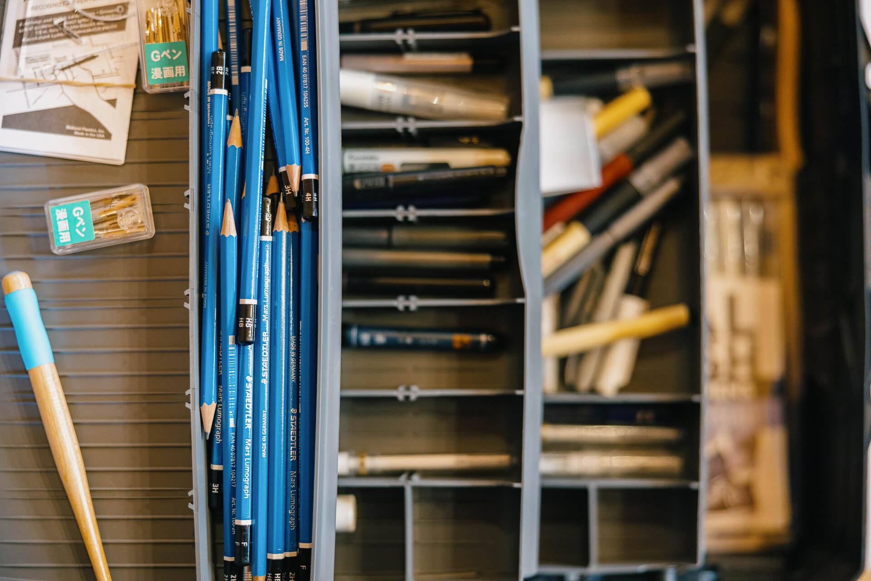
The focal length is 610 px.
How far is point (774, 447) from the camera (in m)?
0.341
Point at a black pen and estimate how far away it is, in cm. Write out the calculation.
Pixel: (416, 181)
Endpoints: (341, 188), (507, 173)
Size in pixels = sqrt((507 - 341)^2 + (188 - 173)^2) = 167 px
Physical size: about 8.2 cm
Depth = focal length * physical size / size in pixels = 610 * 8.2 / 167 = 30.0 cm
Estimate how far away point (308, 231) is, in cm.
27.6
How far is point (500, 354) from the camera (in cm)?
31.3
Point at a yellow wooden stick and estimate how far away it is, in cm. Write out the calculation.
Pixel: (613, 330)
Endpoints: (542, 348), (688, 314)
Size in pixels = sqrt((688 - 542)^2 + (348 - 314)^2) = 150 px
Physical size: about 8.1 cm
Depth = focal length * physical size / size in pixels = 610 * 8.1 / 150 = 32.9 cm
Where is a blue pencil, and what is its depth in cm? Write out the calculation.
Pixel: (212, 239)
Endpoints: (207, 432), (220, 51)
Size in pixels = sqrt((220 - 207)^2 + (432 - 51)^2) = 381 px
Physical size: about 17.4 cm
Depth = focal length * physical size / size in pixels = 610 * 17.4 / 381 = 27.9 cm
